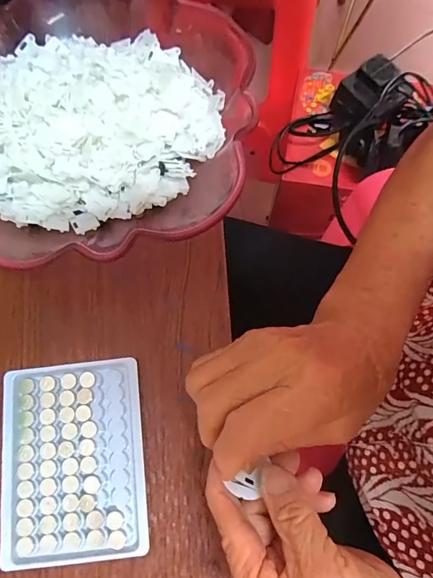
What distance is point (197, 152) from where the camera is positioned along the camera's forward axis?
32.3cm

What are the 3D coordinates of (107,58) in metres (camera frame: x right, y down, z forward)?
(-0.089, -0.184, 0.329)

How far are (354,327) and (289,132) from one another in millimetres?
419

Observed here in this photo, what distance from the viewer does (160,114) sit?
1.053ft

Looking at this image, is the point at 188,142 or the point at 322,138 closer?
the point at 188,142

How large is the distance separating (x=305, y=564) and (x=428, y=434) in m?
0.14

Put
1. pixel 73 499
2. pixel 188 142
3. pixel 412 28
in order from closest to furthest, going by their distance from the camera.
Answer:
pixel 73 499
pixel 188 142
pixel 412 28

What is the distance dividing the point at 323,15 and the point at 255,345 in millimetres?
1347

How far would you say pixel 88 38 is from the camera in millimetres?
360

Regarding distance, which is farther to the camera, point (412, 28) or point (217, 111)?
point (412, 28)

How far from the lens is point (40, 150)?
30.7cm

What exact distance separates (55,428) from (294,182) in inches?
17.32

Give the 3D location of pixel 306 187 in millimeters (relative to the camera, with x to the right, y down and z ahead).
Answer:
(122, -138, 565)

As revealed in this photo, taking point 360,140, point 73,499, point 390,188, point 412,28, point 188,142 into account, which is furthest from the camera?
point 412,28

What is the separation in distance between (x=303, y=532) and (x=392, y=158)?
17.17 inches

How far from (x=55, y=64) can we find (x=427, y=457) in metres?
0.41

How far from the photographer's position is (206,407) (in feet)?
0.65

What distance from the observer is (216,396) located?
0.649 feet

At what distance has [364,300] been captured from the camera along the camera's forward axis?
23.5 cm

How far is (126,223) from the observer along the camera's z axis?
0.32 m

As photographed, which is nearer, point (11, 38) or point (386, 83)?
point (11, 38)

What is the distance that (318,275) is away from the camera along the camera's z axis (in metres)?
0.43

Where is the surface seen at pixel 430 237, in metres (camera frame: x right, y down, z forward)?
(0.130, -0.031, 0.253)
